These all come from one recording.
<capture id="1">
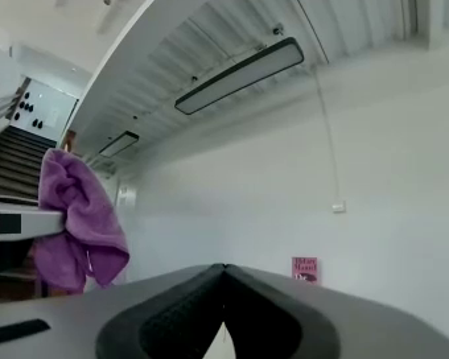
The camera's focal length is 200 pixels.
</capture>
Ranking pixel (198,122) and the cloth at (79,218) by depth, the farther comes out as pixel (198,122).
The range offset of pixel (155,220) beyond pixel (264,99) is 2.3 feet.
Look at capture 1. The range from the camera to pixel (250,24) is 4.1 feet.
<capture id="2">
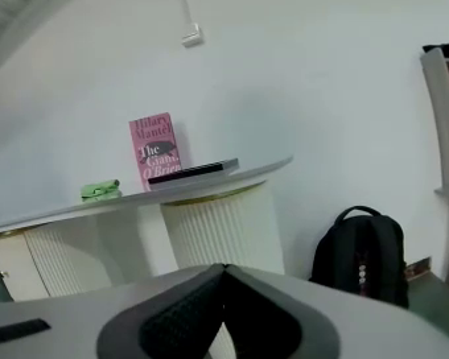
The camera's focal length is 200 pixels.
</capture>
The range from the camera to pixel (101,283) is 2.2 feet.
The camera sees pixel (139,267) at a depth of 3.1 feet.
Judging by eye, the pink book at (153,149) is 2.4 feet from the camera.
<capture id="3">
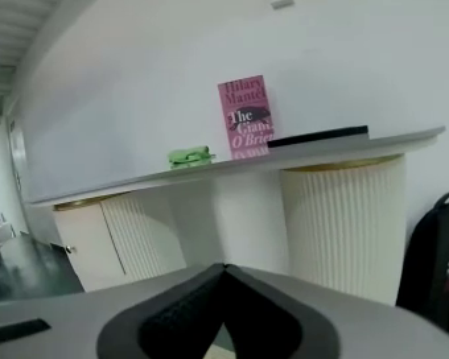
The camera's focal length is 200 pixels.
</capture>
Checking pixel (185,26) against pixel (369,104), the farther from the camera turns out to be pixel (185,26).
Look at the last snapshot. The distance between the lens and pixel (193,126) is 2.9 feet.
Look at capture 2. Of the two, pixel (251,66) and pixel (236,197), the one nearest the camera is pixel (236,197).
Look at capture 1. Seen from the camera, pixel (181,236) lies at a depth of 7.1 feet.
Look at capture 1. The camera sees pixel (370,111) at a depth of 4.0 feet.
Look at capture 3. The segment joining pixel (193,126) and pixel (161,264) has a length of 1.9 feet.
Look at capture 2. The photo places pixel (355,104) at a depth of 2.2 feet.
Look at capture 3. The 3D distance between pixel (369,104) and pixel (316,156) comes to 1.9 feet.
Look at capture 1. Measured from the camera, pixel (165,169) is 9.1 feet away.
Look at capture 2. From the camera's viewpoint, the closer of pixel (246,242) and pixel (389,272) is pixel (246,242).
